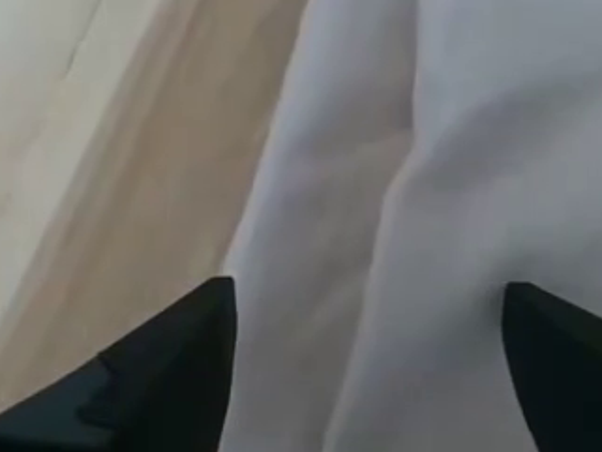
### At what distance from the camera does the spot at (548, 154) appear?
Approximately 12.0 centimeters.

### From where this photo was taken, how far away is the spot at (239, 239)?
Looks like 13.5 centimeters.

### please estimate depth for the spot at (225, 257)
Approximately 13.6 centimeters.

